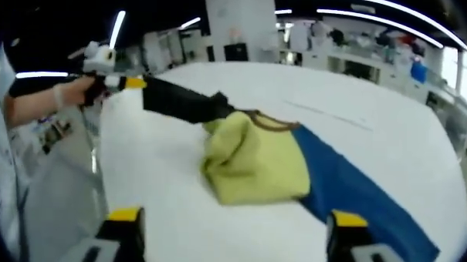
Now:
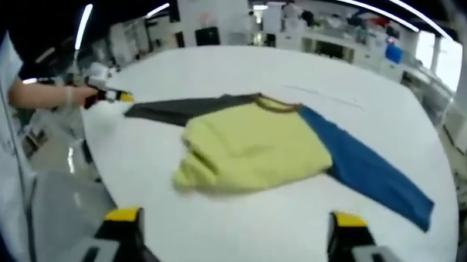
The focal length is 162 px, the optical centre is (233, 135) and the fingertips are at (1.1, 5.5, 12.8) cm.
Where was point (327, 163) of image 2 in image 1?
[308, 189]
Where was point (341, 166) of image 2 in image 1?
[322, 196]
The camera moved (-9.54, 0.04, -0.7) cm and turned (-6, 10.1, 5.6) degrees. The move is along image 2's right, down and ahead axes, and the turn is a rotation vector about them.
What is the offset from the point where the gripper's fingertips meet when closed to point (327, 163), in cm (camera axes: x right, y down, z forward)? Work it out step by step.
Match in image 1: (308, 189)
Lens distortion: too large to triangulate
Estimated depth: about 25.2 cm
Right of the camera: about 16.9 cm
Down from the camera: about 5.1 cm
From the fingertips = (right, down, depth) - fingertips = (16.9, 5.1, 25.2) - (1.1, 5.5, 12.8) = (15.8, -0.4, 12.4) cm
Between the fingers? no
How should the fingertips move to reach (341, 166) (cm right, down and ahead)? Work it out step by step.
Match in image 1: (322, 196)
Lens distortion: too large to triangulate
Estimated depth: about 24.6 cm
Right of the camera: about 19.9 cm
Down from the camera: about 5.8 cm
From the fingertips = (right, down, depth) - fingertips = (19.9, 5.8, 24.6) - (1.1, 5.5, 12.8) = (18.8, 0.3, 11.8) cm
Between the fingers? no
